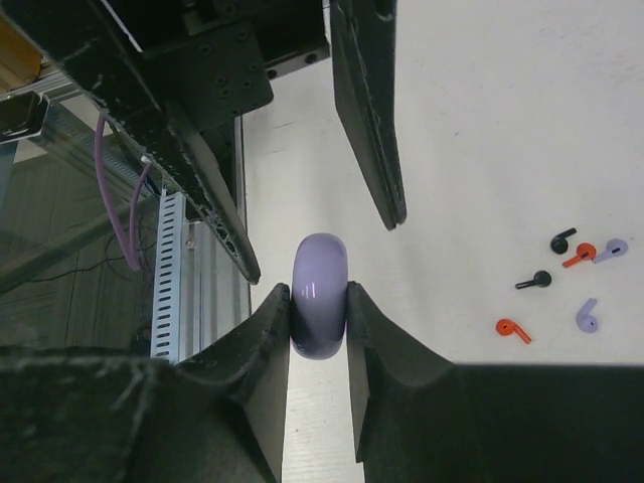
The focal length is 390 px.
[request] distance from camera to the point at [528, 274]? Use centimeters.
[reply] 38 centimeters
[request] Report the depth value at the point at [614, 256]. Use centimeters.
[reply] 37 centimeters
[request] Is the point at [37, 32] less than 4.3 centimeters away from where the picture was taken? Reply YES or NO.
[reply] NO
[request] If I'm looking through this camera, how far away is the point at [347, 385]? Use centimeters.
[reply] 39 centimeters
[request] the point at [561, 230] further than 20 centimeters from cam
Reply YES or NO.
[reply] YES
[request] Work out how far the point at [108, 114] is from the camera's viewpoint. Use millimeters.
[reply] 119 millimeters
